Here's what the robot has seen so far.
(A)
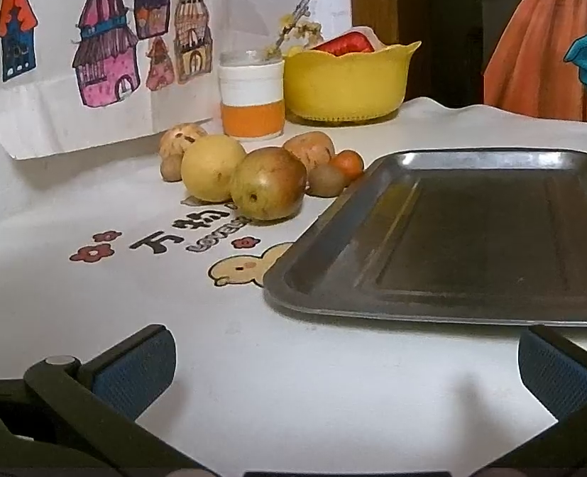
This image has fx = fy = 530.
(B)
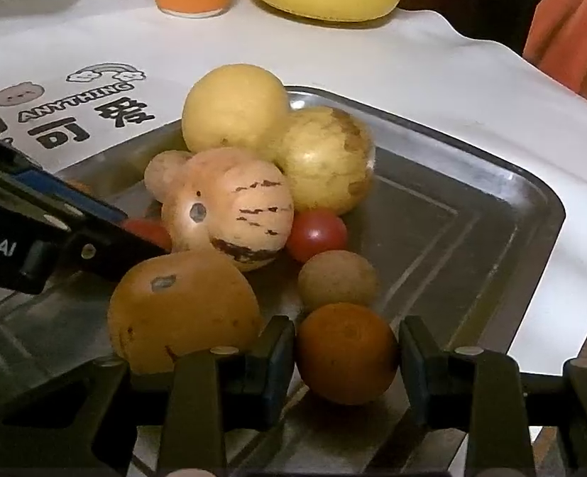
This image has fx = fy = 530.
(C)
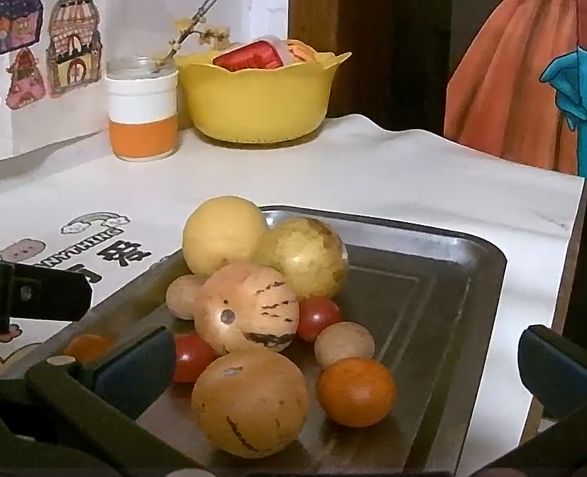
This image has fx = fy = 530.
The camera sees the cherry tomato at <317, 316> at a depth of 26.5cm.
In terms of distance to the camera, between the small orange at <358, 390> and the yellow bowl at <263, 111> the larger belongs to the yellow bowl.
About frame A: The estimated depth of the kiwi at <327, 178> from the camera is 41.7cm.
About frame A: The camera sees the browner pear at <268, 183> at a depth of 35.4cm.
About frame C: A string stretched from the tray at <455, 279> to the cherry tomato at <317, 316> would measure 11.3cm.
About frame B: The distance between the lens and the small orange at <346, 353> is 13.6cm.
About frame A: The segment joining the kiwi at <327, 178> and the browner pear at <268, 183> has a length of 7.7cm.
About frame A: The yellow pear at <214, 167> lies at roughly 40.3cm from the camera.
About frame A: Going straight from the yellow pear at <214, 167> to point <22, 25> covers 21.7cm.
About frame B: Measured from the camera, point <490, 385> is 8.1cm away.
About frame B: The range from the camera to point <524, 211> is 26.6cm.
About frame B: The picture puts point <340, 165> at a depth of 21.6cm.
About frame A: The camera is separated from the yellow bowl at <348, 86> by 63.6cm.
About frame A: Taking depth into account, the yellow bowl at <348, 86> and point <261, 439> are 53.2cm apart.
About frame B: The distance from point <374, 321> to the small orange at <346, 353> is 1.3cm.
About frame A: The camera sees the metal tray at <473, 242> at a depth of 31.3cm.
